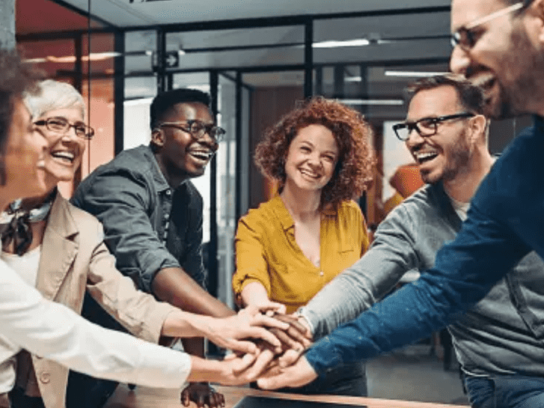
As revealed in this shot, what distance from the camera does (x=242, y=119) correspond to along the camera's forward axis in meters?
4.55

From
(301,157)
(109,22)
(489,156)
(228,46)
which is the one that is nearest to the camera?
(489,156)

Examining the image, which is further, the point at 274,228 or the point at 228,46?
the point at 228,46

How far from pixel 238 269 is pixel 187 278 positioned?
35cm

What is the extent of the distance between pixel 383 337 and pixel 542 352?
0.50 m

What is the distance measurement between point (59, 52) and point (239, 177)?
1.66 meters

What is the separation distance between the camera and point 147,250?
215 centimetres

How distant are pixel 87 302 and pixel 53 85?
2.30 feet

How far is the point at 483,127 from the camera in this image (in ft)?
7.20

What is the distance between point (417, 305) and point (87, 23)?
8.06 feet

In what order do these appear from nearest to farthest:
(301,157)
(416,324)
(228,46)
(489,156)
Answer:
(416,324) → (489,156) → (301,157) → (228,46)

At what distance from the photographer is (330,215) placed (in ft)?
8.82

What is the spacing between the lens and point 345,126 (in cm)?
267

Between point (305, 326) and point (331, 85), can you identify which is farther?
point (331, 85)

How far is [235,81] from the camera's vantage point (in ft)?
14.8

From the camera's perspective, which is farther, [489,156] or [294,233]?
[294,233]

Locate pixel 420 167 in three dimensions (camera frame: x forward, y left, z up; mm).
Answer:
(2263, -493, 122)

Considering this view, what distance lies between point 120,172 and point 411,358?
11.7 feet

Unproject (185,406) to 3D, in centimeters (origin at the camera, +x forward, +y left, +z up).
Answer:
(211, 27, -64)

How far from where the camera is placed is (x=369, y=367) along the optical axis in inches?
204

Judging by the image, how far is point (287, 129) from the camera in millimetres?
2701

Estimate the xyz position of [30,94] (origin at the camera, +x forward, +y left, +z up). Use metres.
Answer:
(1.47, 0.54, 0.24)

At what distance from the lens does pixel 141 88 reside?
3514 mm
